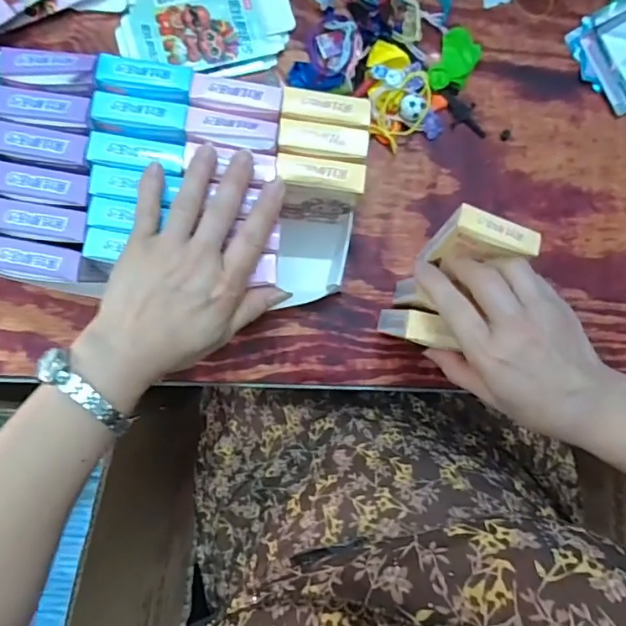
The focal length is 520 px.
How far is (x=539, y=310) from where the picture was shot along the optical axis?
0.33 m

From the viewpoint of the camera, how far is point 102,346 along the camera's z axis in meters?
0.32

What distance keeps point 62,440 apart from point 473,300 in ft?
0.89

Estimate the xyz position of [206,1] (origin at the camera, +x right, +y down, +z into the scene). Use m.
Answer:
(-0.096, -0.280, 0.468)

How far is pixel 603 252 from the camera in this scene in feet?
1.63

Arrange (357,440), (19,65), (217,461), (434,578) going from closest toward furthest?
1. (434,578)
2. (19,65)
3. (357,440)
4. (217,461)

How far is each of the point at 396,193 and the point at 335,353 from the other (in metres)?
0.16

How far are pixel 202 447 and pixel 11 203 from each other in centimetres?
28.5

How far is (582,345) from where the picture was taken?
334mm

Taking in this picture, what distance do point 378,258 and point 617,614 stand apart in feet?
1.07

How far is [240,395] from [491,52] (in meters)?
0.41

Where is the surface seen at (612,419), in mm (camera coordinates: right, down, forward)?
(185, 66, 321)

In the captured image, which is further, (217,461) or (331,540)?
(217,461)

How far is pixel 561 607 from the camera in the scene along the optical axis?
20.7 cm

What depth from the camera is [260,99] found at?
379mm

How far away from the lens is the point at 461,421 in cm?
51.2

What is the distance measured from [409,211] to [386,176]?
0.04 meters

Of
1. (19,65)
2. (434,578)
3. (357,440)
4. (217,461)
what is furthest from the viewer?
(217,461)

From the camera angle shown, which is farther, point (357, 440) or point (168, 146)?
point (357, 440)

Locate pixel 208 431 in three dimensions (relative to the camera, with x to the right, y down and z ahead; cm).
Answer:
(-10.5, 11.9, 52.1)

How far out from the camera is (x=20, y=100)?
1.181 feet

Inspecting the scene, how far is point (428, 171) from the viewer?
18.95 inches

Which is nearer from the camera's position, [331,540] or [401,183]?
[331,540]
